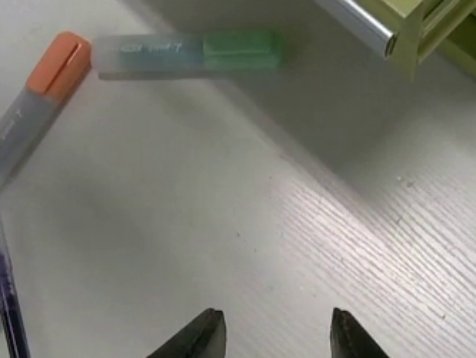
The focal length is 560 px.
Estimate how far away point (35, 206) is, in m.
0.342
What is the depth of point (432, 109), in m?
0.324
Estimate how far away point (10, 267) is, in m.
0.336
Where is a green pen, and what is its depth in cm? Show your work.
Location: (136, 56)
Edge pixels: (91, 58), (280, 50)
Apparent size = √((280 - 91)² + (58 - 50)²) = 189 px
Real size ≈ 12.0 cm
Distance from the camera = focal length × real size / apparent size = 560 × 12.0 / 189 = 35.6 cm
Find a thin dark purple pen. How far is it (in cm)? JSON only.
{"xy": [3, 282], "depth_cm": 33.4}
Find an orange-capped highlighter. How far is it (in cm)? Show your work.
Location: (63, 66)
Edge pixels: (12, 106), (45, 129)
Apparent size = √((45 - 12)² + (129 - 106)²) = 40 px
Real size ≈ 2.4 cm
Distance from the camera = focal length × real size / apparent size = 560 × 2.4 / 40 = 33.6 cm
